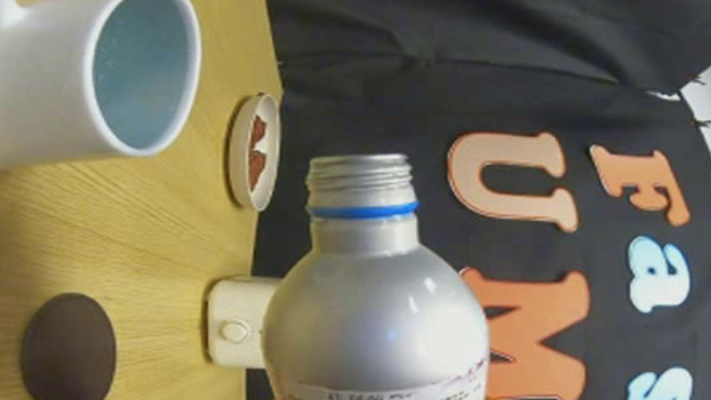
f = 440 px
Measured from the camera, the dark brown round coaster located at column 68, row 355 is 207 mm away.
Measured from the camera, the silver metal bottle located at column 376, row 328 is 95 mm away.
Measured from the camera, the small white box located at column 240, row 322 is 492 mm away.
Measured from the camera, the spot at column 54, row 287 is 206 mm away.
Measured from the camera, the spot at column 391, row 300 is 99 mm away.
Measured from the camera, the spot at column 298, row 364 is 100 mm away.
